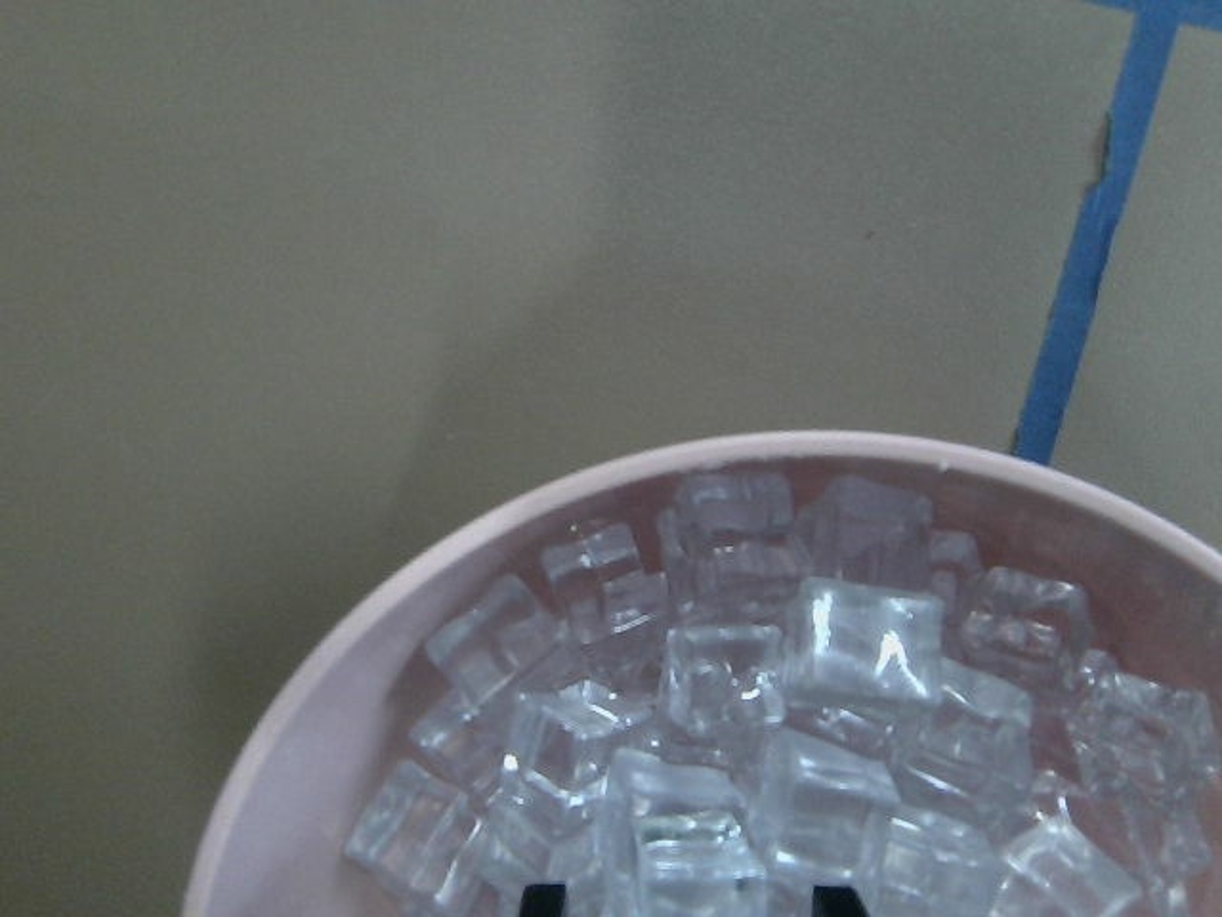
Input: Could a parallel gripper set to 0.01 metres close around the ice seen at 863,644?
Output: no
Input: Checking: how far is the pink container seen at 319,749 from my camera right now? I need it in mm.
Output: 159 millimetres
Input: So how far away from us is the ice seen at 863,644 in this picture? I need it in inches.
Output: 6.0 inches
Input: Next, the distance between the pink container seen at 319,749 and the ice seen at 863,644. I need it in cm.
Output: 9.8 centimetres
